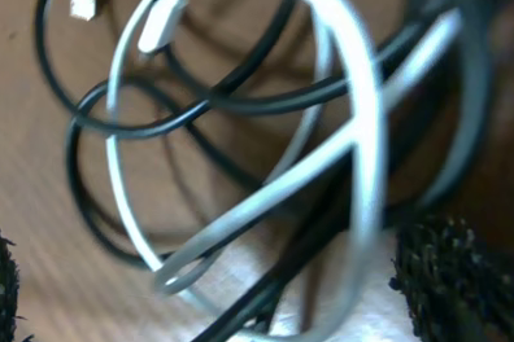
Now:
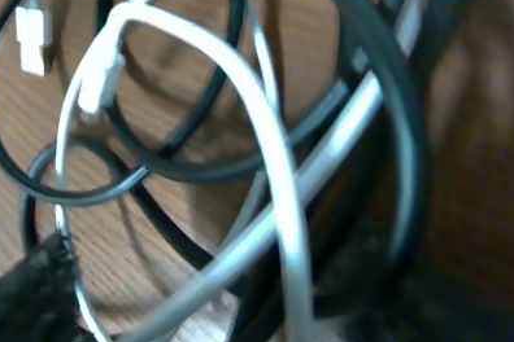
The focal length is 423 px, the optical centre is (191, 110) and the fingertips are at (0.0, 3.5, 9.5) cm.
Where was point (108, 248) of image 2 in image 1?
[151, 183]
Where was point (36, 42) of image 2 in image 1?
out of view
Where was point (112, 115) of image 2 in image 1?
[168, 55]
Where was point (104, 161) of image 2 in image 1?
[154, 101]
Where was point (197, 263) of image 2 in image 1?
[250, 188]
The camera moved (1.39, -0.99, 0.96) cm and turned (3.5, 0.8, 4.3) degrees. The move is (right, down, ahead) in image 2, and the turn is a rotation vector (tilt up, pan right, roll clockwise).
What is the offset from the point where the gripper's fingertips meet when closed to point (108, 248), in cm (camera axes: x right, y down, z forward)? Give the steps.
Same point in image 1: (151, 183)
Lens distortion: small
With the camera's turn undone = (151, 183) rotated by (-3.5, -0.8, -4.3) degrees = (151, 213)
Disparity in x = 151 − 108 = 43 px
Pixels from centre = 151 − 191 = -40 px
Depth = (focal length × move right − pixels from centre × move ahead) ÷ disparity = (423 × 1.39 − (-40) × 0.96) ÷ 43 = (587.97 − (-38.4)) ÷ 43 = 626.37 ÷ 43 = 14.6 cm
Right of the camera = (x − centre x) × depth ÷ focal length = (108 − 191) × 14.6 ÷ 423 = -2.9 cm
Down from the camera = (y − centre y) × depth ÷ focal length = (248 − 110) × 14.6 ÷ 423 = 4.8 cm
Offset = (right, down, depth) − fingertips = (-2.9, 4.8, 14.6) − (0.0, 3.5, 9.5) = (-2.9, 1.3, 5.1) cm
Would the fingertips close on that exact spot? no
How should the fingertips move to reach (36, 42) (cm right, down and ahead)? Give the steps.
Same point in image 1: out of view, so can't triangulate
Depth ≈ 16.9 cm
Right of the camera = (x − centre x) × depth ÷ focal length = (36 − 191) × 16.9 ÷ 423 = -6.2 cm
Down from the camera = (y − centre y) × depth ÷ focal length = (42 − 110) × 16.9 ÷ 423 = -2.7 cm
Offset = (right, down, depth) − fingertips = (-6.2, -2.7, 16.9) − (0.0, 3.5, 9.5) = (-6.2, -6.2, 7.4) cm
Would the fingertips close on that exact spot? no
